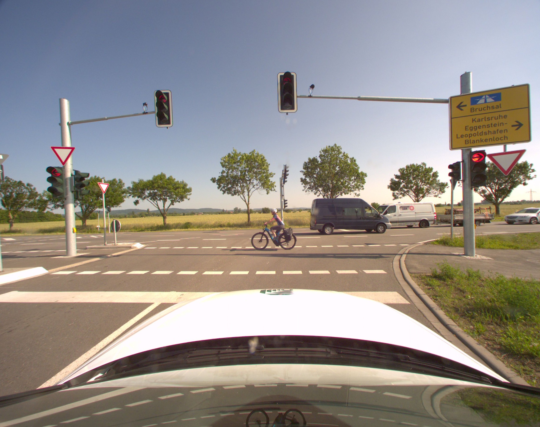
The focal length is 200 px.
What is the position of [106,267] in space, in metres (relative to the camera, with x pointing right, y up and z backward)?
(-4.95, -1.61, -5.96)

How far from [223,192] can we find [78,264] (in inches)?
1151

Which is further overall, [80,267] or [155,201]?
[155,201]

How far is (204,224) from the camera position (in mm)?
34886

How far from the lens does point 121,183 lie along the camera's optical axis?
3897cm

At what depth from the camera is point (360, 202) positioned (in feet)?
47.0

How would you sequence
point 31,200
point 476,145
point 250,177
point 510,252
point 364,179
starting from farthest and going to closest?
point 31,200
point 364,179
point 250,177
point 510,252
point 476,145

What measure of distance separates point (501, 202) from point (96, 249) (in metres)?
53.8

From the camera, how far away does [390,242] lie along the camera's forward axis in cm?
966

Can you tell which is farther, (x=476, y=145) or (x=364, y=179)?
(x=364, y=179)

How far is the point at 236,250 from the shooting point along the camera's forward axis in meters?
8.57

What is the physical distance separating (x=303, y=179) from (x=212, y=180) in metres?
15.3

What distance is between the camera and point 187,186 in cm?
3714

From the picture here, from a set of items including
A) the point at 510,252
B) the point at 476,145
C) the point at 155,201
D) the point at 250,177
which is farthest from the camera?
the point at 155,201

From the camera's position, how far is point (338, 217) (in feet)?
46.7

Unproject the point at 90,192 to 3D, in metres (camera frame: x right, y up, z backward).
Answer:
(-7.98, 0.84, -8.78)

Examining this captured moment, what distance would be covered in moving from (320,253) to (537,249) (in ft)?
27.9

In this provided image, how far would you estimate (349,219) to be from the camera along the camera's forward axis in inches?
560

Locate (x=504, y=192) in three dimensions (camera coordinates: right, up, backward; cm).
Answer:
(3829, 328, -3350)

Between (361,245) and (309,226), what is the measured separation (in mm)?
5271

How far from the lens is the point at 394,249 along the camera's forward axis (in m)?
7.94

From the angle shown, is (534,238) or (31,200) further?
(31,200)

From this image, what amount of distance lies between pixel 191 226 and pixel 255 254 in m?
29.1
